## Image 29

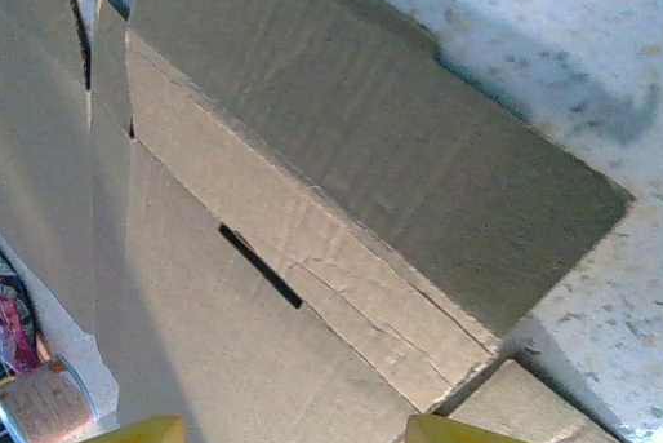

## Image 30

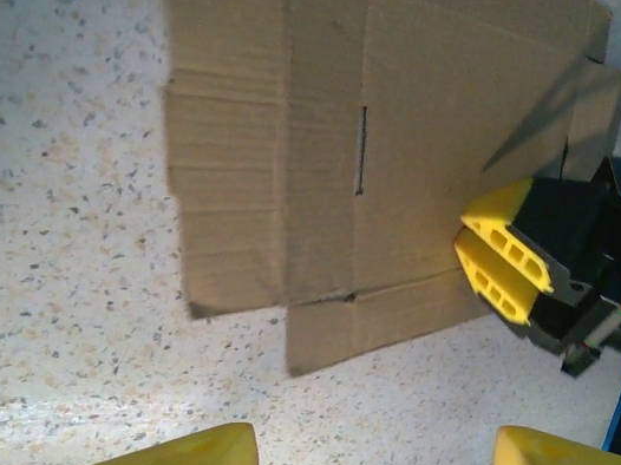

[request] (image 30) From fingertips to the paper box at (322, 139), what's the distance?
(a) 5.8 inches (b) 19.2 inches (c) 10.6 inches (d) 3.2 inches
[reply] (a) 5.8 inches
